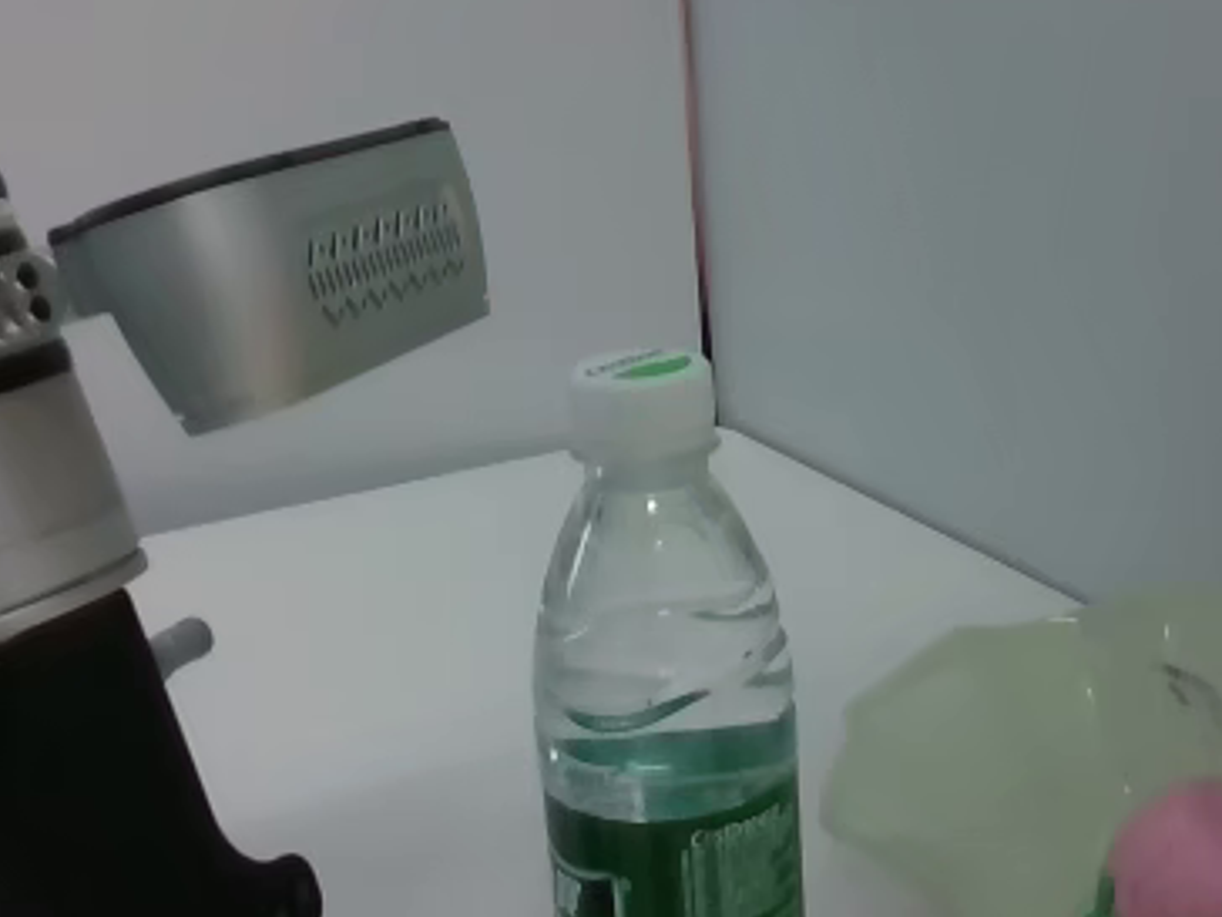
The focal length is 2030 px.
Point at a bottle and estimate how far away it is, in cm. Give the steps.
Location: (666, 720)
Opposite edges: (542, 750), (793, 732)
Size in pixels = √((793 - 542)² + (750 - 732)²) = 252 px
Physical size ≈ 5.6 cm
Distance = focal length · physical size / size in pixels = 2030 · 5.6 / 252 = 45.1 cm
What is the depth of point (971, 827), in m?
0.555
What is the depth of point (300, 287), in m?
0.361
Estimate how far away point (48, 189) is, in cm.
85.9
